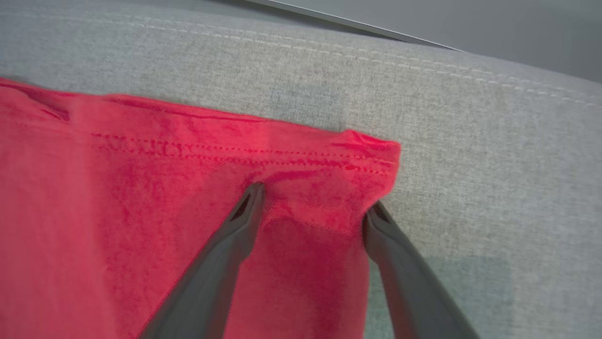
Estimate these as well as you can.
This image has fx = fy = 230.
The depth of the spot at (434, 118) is 0.098 m.
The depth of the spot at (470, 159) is 0.095 m.
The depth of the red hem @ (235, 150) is 0.106 m.
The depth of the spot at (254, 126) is 0.105 m.
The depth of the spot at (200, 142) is 0.107 m.
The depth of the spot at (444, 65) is 0.111 m.
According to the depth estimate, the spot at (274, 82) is 0.109 m from the camera.
